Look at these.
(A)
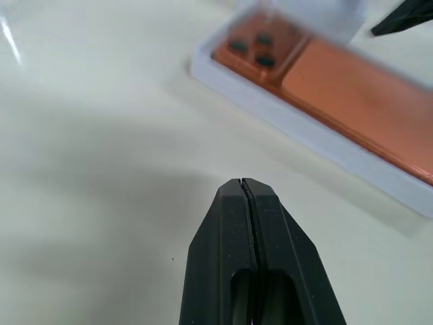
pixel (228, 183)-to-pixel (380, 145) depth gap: 7 cm
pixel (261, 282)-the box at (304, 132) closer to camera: pixel (261, 282)
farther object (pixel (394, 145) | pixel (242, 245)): pixel (394, 145)
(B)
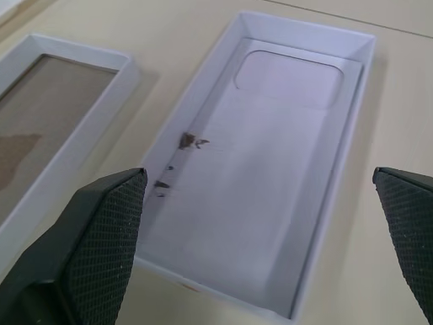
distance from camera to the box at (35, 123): 26 cm
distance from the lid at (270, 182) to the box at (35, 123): 19 cm
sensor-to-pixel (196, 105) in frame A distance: 18 cm
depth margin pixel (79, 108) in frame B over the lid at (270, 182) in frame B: 5 cm
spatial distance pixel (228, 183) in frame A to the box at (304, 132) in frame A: 10 cm
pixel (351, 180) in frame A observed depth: 17 cm
